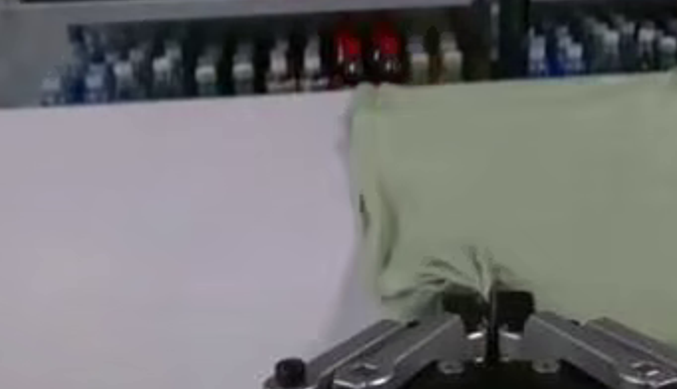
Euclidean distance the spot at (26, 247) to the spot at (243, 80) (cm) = 94.7
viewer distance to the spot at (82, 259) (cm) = 45.0
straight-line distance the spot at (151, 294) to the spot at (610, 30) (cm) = 130.0
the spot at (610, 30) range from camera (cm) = 139.9
